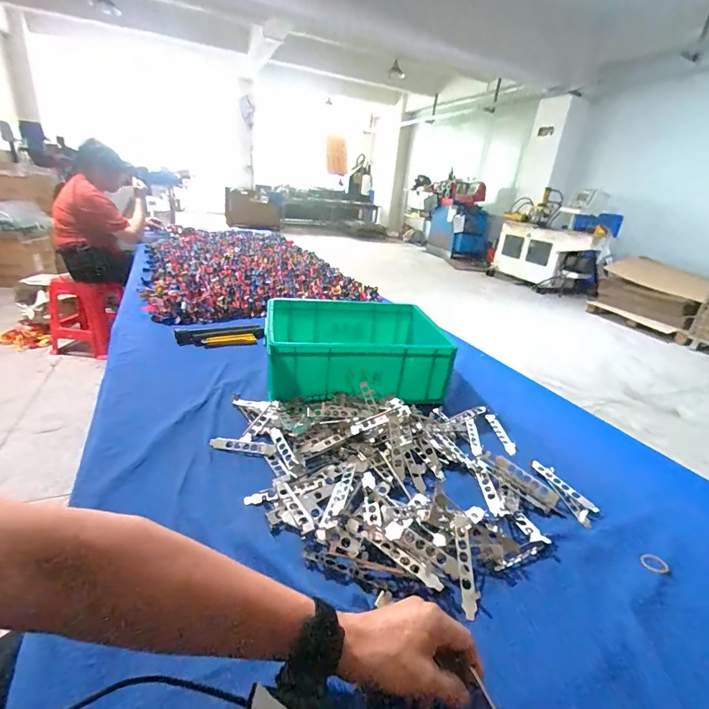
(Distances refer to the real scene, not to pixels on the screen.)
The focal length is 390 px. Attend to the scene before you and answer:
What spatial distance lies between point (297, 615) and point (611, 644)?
0.373 meters

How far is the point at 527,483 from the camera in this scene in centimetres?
64.5

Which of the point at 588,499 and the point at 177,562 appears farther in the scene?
the point at 588,499

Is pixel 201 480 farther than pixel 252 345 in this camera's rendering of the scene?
No

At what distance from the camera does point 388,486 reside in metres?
0.621

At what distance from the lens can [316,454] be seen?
66.3cm

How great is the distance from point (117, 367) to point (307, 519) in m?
0.620

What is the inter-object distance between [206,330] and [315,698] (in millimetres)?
976

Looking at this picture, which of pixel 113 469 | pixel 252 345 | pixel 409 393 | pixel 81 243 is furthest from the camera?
pixel 81 243

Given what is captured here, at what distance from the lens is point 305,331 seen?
3.601 feet

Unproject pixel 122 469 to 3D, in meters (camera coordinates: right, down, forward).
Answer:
(-0.364, 0.181, 0.604)

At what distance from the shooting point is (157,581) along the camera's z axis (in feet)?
0.950

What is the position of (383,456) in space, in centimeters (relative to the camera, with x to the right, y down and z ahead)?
(5.1, 17.5, 66.5)

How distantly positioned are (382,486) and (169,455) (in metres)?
0.355

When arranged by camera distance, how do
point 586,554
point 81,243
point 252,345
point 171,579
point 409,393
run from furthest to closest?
point 81,243 → point 252,345 → point 409,393 → point 586,554 → point 171,579

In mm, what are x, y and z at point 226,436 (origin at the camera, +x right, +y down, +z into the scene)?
(-231, 149, 697)

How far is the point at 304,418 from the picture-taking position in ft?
2.333

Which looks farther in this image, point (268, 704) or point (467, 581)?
point (467, 581)

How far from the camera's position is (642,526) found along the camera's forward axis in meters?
0.596

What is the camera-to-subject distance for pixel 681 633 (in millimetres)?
455

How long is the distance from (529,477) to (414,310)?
59.3 centimetres

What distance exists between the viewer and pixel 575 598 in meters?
0.485

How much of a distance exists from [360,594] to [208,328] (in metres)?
0.892
